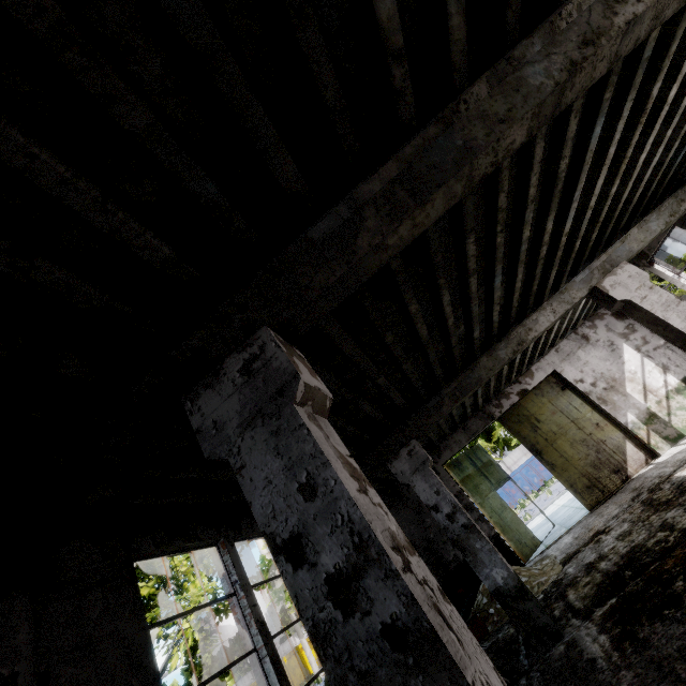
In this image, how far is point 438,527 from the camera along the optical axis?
12203 mm

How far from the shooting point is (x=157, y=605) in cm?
838

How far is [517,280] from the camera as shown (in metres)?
6.27

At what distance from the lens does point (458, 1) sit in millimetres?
2281

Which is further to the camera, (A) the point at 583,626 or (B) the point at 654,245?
(B) the point at 654,245

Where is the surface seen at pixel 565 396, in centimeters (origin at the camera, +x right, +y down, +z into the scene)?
(817, 195, 1260)

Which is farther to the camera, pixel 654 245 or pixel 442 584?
pixel 442 584

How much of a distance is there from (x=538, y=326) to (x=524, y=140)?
5.85 m

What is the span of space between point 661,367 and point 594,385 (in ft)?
6.90

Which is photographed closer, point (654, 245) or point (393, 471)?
point (393, 471)

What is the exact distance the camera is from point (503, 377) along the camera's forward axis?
456 inches

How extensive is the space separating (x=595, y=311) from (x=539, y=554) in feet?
29.1

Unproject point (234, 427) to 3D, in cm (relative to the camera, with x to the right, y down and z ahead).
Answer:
(-72, 55, 226)

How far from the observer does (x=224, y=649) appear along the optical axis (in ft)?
135

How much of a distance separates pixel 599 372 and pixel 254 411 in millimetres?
13969

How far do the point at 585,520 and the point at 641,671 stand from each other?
8.28 metres

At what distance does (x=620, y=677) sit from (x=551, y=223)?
5963mm

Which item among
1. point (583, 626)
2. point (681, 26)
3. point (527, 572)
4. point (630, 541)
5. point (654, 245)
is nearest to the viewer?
point (681, 26)

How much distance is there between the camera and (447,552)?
11.8 metres

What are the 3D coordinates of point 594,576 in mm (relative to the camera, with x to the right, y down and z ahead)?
(4981, 4620, 6797)

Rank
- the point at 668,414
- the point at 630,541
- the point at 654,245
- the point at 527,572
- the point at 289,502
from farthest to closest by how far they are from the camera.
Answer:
the point at 668,414, the point at 654,245, the point at 527,572, the point at 630,541, the point at 289,502

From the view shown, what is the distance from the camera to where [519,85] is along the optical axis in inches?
101

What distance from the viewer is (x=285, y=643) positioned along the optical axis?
120ft
